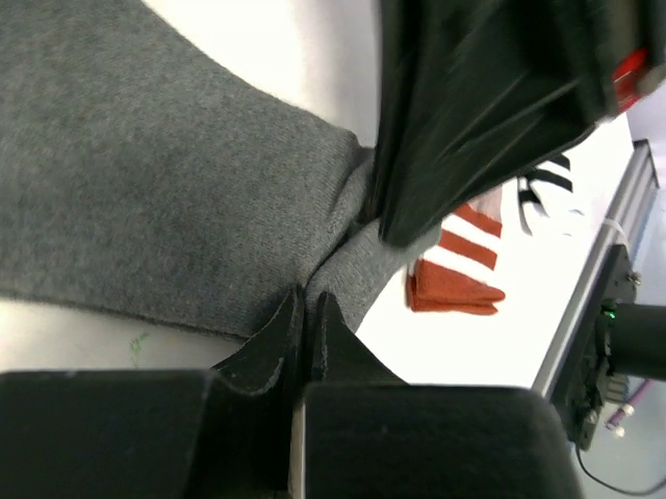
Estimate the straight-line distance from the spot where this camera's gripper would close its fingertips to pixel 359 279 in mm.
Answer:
18

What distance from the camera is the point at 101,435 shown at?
31mm

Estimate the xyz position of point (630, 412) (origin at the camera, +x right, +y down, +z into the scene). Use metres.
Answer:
(0.300, 0.161, 0.405)

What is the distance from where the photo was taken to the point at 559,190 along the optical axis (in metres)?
0.295

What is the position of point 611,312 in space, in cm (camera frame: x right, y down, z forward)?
(24.1, 5.2, 34.6)

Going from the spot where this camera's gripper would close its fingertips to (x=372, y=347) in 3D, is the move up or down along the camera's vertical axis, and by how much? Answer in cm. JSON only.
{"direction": "down", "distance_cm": 2.6}

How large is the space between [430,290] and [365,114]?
0.291 ft

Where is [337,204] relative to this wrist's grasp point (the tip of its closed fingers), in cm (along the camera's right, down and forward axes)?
(0.8, -3.6, 0.9)

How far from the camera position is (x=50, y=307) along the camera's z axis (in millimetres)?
109

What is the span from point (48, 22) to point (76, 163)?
0.124 ft

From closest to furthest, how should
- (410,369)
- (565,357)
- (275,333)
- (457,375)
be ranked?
(275,333) < (410,369) < (457,375) < (565,357)

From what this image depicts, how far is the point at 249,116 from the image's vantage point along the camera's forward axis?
0.144m

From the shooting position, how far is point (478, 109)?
127mm

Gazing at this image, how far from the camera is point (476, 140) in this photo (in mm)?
133

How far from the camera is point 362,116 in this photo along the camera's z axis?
0.613 ft

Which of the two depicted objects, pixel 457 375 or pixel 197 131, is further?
pixel 457 375

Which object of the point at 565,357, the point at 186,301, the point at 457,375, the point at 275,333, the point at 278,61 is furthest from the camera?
the point at 565,357

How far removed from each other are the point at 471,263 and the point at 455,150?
104mm

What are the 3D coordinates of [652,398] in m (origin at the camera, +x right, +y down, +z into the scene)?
(0.390, 0.178, 0.489)

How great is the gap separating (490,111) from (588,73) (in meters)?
0.027

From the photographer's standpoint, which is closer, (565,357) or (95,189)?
(95,189)

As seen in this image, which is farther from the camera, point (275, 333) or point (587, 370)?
point (587, 370)

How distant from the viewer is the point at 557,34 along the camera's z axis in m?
0.107

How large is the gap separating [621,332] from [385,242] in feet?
0.957

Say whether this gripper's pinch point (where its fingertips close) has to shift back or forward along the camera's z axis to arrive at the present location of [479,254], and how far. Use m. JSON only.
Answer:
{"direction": "forward", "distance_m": 0.077}

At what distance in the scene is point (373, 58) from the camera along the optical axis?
193 mm
